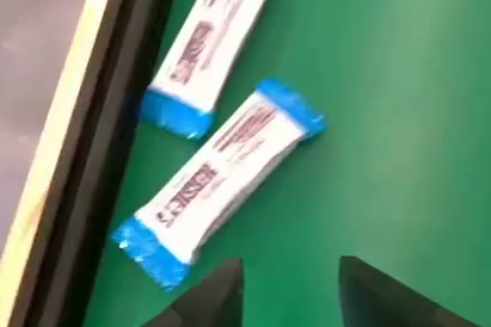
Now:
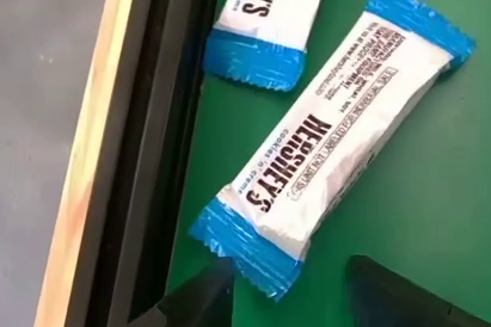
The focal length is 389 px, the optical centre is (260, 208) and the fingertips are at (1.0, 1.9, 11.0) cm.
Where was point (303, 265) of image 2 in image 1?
[191, 267]
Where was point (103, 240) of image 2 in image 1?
[50, 237]
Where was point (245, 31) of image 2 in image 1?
[172, 93]
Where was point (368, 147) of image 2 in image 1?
[240, 189]
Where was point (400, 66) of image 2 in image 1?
[269, 135]
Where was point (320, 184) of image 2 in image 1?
[205, 213]
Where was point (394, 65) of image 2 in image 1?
[267, 132]
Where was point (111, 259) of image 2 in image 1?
[54, 253]
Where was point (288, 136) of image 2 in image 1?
[188, 177]
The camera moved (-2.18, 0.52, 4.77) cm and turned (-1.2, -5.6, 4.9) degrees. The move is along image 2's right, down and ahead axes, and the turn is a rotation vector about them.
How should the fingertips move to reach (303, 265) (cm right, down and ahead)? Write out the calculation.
In image 1: (191, 267)
Lens distortion: small
Without the rotation = (191, 267) rotated by (1.2, 5.6, -4.9) degrees = (235, 262)
Disparity in x = 235 - 303 = -68 px
Pixels from centre = 235 - 260 = -25 px
Depth = (focal length * move right - pixels from centre * move ahead) / disparity = (389 * (-2.18) - (-25) * 4.77) / (-68) = (-848.02 - (-119.25)) / (-68) = -728.77 / (-68) = 10.7 cm
Right of the camera = (x - centre x) * depth / focal length = (303 - 260) * 10.7 / 389 = 1.2 cm
Down from the camera = (y - centre y) * depth / focal length = (265 - 208) * 10.7 / 389 = 1.6 cm
From the fingertips = (right, down, depth) - fingertips = (1.2, 1.6, 10.7) - (1.0, 1.9, 11.0) = (0.2, -0.3, -0.3) cm
If I closed now, would that point be between the fingertips? yes
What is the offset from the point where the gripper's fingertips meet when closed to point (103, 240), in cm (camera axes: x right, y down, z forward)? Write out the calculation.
In image 1: (50, 237)
Lens distortion: small
Without the rotation = (50, 237) rotated by (1.2, 5.6, -4.9) degrees = (100, 243)
Disparity in x = 100 - 103 = -3 px, too small to triangulate
Depth by eye: about 10.9 cm
Right of the camera = (x - centre x) * depth / focal length = (103 - 260) * 10.9 / 389 = -4.4 cm
Down from the camera = (y - centre y) * depth / focal length = (240 - 208) * 10.9 / 389 = 0.9 cm
From the fingertips = (right, down, depth) - fingertips = (-4.4, 0.9, 10.9) - (1.0, 1.9, 11.0) = (-5.4, -1.0, -0.1) cm
If I closed now, would that point be between the fingertips? no
